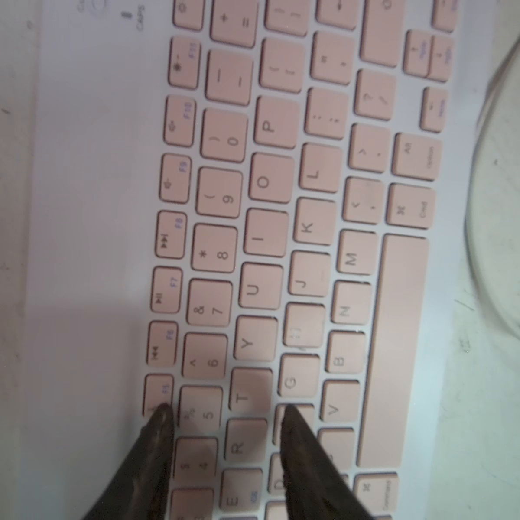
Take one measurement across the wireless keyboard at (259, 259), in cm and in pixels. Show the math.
True size: about 15.2 cm
Endpoints: (29, 247), (459, 270)
Apparent size = sqrt((459 - 29)^2 + (270 - 247)^2) = 431 px
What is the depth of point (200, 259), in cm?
9.0
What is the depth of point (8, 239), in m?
0.088
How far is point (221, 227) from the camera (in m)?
0.092
